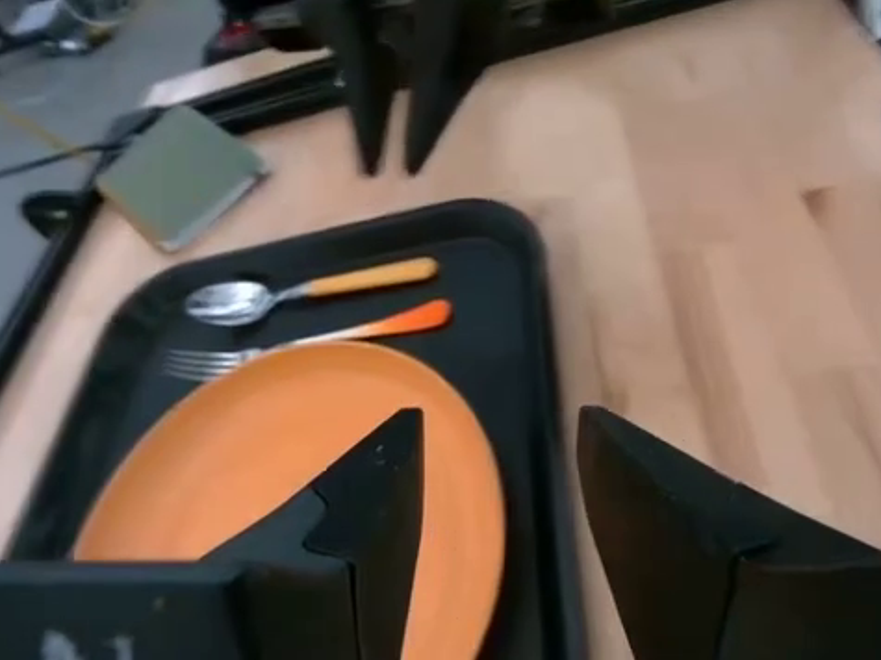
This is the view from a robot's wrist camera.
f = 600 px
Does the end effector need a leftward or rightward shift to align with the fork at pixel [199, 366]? Relative to the end effector, the fork at pixel [199, 366] falls on the left.
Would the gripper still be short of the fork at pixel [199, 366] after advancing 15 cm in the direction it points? yes
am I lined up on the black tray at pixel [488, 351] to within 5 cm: no
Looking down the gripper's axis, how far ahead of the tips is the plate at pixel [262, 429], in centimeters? Moving straight along its axis, the tool tip reaches the level of the plate at pixel [262, 429] after 23.9 cm.
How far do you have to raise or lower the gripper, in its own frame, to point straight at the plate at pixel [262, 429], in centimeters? The gripper's vertical error to the plate at pixel [262, 429], expressed in its own frame, is 12.9 cm down.
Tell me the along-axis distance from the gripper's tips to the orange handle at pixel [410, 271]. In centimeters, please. Ignoring sideways offset, the orange handle at pixel [410, 271] is ahead of the fingertips along the gripper's axis by 31.5 cm.
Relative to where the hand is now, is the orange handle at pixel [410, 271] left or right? The lateral correction needed for the orange handle at pixel [410, 271] is to the left.
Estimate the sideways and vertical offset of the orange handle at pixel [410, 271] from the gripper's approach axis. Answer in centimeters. In the gripper's own frame, pointing the fingers straight at the orange handle at pixel [410, 271] calls for a shift of 3.9 cm left and 4.7 cm down.
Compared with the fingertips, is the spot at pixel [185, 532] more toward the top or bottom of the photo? The spot at pixel [185, 532] is closer to the bottom edge than the fingertips.
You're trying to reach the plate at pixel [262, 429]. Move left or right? The plate at pixel [262, 429] is positioned to the gripper's left.
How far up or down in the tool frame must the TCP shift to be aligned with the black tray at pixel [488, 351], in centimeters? The TCP, moving up or down in the tool frame to center on the black tray at pixel [488, 351], needs to go 8.0 cm down.
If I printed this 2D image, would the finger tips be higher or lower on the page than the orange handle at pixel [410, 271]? In the 2D image, the finger tips appear lower than the orange handle at pixel [410, 271].
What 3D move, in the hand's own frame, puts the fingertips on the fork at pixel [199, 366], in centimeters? Using the gripper's own axes, the move from the fingertips to the fork at pixel [199, 366] is 19.6 cm left, 11.7 cm down and 31.0 cm forward.
